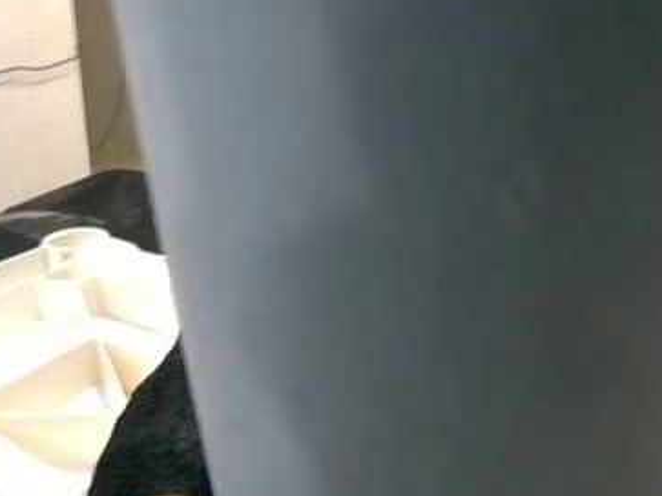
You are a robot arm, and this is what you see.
Where along the depth axis is the point at (x=336, y=418), counting from the camera? Answer in a sentence.
Relative to the camera, the point at (x=336, y=418) sits at a depth of 57mm.
Is the point at (x=537, y=363) at less than 20mm from the camera? (Y/N)
N
How far is the point at (x=258, y=451) located from the point at (x=537, y=363)? Answer in a sentence.
The point at (x=258, y=451) and the point at (x=537, y=363) are 25mm apart.
For the point at (x=258, y=451) and the point at (x=631, y=108), how much farther from the camera is the first? Answer in a sentence.
The front-to-back separation from the point at (x=631, y=108) back to the point at (x=258, y=451) is 20mm.
What's the range from the camera to the point at (x=560, y=245)? Answer in a sentence.
The point at (x=560, y=245) is at a depth of 47mm.
How far back from the lens is the point at (x=482, y=467)? Answer in a sentence.
The depth of the point at (x=482, y=467) is 57mm.
